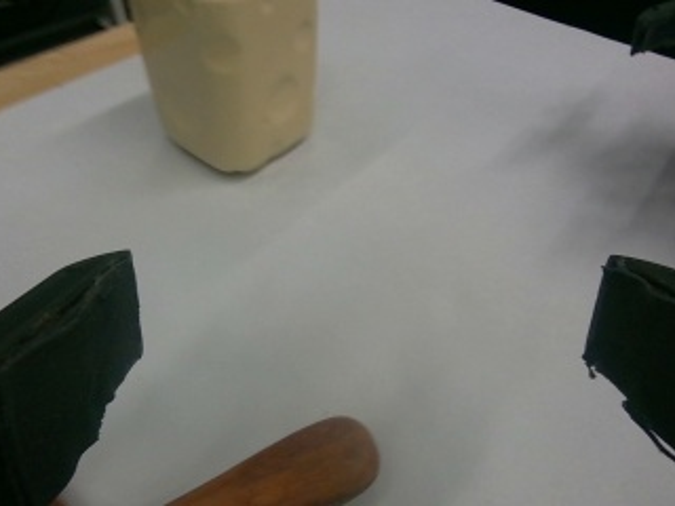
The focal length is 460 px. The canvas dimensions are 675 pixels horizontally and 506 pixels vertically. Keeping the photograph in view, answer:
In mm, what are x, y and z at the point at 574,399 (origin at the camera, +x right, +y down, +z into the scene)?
(108, 67, 212)

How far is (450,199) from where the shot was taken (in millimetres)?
292

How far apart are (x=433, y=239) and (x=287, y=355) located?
0.363ft

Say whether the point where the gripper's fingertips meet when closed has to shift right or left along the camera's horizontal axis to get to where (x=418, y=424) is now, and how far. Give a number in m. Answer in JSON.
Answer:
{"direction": "right", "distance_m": 0.030}

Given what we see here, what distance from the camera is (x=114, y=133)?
0.312 m

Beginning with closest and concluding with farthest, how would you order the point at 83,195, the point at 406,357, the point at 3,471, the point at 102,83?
the point at 3,471 → the point at 406,357 → the point at 83,195 → the point at 102,83

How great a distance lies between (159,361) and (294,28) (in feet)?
0.607

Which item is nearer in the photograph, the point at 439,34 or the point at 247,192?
the point at 247,192

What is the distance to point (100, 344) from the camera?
0.073 metres

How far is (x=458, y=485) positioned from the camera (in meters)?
0.184

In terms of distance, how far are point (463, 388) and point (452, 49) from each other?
0.329 m

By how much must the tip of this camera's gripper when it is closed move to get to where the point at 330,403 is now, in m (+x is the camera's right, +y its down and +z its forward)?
(-0.009, 0.059, 0.088)

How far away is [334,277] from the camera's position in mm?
247

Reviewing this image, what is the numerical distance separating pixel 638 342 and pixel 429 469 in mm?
130

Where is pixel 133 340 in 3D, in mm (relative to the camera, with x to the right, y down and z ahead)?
(-39, 17, 85)

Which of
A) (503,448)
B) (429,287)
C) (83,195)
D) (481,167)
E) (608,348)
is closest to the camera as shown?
(608,348)

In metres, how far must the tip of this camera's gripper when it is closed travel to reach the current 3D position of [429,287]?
0.140

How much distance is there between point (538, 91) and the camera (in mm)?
383

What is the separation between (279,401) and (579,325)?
0.156 m

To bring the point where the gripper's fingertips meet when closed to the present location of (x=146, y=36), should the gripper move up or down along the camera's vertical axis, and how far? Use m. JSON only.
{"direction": "up", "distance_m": 0.124}

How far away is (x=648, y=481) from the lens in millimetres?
191

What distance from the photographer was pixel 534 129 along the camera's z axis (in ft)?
1.138

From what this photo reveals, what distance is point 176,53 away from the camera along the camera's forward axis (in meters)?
0.235

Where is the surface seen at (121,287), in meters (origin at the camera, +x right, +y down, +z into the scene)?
(-0.039, 0.006, 0.080)

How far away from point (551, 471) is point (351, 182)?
0.621 feet

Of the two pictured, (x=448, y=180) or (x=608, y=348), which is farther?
(x=448, y=180)

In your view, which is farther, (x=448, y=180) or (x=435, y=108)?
(x=435, y=108)
